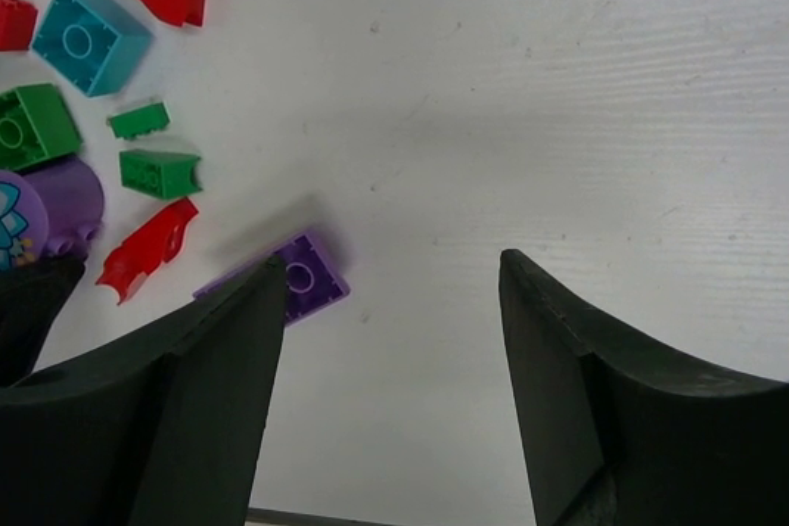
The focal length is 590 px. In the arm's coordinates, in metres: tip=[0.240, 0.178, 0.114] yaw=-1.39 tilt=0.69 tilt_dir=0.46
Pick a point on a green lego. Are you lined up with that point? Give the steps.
Green lego: at (24, 128)
Going straight down, the gripper lands at: (450, 187)
Offset right in the image ≈ -0.179 m
Offset up in the image ≈ 0.025 m
Image right, in the arm's axes = (cos(yaw), sin(yaw)) = (cos(-1.39), sin(-1.39)) = (0.180, -0.984)
Image up, in the arm's axes = (-sin(yaw), cos(yaw)) = (0.984, 0.180)
Move = offset right × image right + offset up × image up = -0.179 × (0.180, -0.984) + 0.025 × (0.984, 0.180) = (-0.008, 0.181) m
New position = tip + move = (0.240, 0.178) + (-0.008, 0.181) = (0.232, 0.359) m
Distance to move = √((-0.008)² + 0.181²) = 0.181 m
Lined up (within 0.02 m)? 0.181 ≥ 0.02, so no
